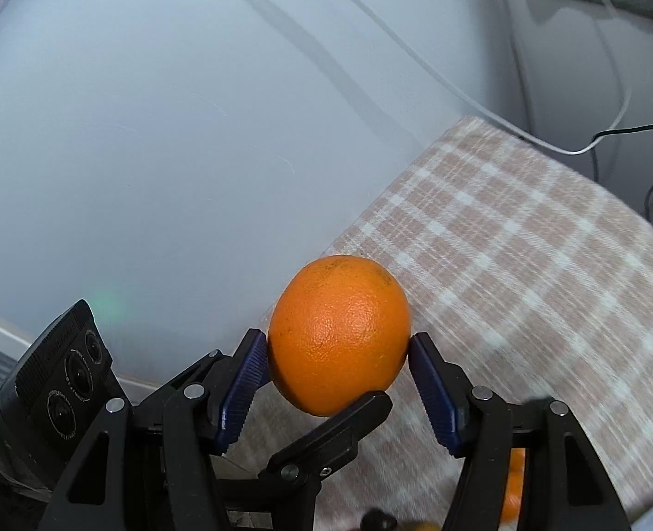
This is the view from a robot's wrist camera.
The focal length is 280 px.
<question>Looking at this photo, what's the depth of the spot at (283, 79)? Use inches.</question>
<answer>6.3</answer>
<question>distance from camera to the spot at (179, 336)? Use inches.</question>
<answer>9.6</answer>
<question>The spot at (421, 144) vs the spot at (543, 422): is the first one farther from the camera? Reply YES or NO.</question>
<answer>YES</answer>
